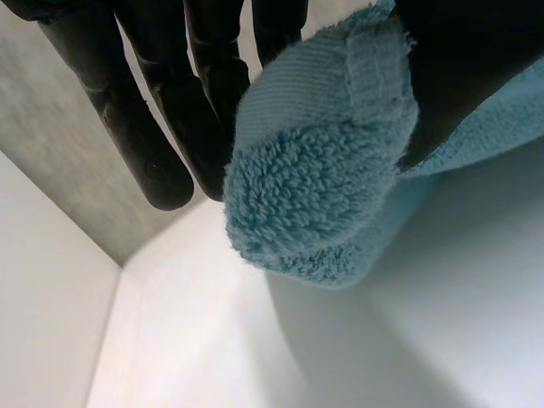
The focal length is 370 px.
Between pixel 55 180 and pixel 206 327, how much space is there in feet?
1.412

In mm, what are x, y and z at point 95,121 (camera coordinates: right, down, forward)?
(-305, -144, 633)

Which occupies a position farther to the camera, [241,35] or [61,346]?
[241,35]

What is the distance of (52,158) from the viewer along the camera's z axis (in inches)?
24.89

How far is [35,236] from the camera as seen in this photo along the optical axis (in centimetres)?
53.7

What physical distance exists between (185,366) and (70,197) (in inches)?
17.11

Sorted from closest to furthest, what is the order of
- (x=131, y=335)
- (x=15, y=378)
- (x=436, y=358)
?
1. (x=436, y=358)
2. (x=15, y=378)
3. (x=131, y=335)

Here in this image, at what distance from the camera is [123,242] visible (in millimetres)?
708

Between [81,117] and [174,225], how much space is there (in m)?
0.249

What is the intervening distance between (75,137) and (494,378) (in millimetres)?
665

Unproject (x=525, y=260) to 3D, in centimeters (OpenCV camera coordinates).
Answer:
(15.8, 3.5, 23.1)

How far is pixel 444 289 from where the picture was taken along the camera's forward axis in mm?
250

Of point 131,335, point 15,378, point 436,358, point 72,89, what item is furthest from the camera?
point 72,89

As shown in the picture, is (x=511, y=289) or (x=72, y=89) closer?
(x=511, y=289)

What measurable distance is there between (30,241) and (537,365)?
583mm

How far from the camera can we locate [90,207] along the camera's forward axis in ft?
2.208

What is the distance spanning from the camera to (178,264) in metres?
0.569

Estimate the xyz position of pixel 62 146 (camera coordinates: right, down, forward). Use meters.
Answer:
(-0.362, -0.100, 0.631)

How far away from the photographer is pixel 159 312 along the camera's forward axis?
0.488 m

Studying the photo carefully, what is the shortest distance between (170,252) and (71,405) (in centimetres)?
27.1

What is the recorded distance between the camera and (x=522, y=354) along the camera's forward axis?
0.642 ft

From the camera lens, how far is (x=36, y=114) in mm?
606

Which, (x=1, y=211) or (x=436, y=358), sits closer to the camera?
(x=436, y=358)
